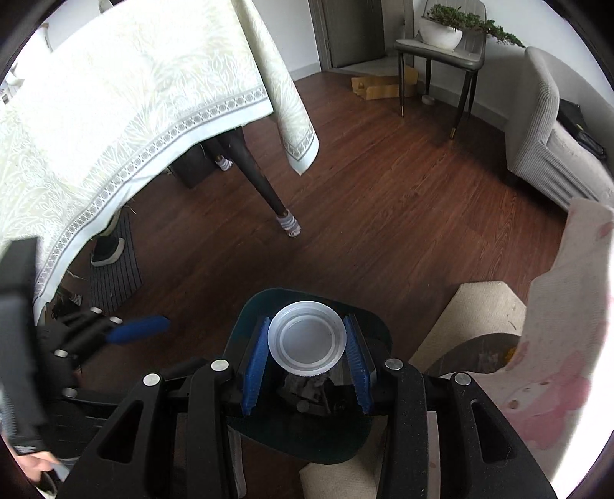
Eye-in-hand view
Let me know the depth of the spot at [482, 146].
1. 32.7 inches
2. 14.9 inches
1
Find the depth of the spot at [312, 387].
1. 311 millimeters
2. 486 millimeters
2
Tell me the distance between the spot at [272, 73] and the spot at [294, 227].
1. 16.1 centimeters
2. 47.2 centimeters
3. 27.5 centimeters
2
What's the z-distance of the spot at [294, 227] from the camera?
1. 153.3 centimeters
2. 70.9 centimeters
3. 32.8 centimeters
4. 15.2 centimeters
2
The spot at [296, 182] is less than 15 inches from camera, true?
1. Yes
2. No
2
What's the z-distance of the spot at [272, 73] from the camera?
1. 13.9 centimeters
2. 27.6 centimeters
2
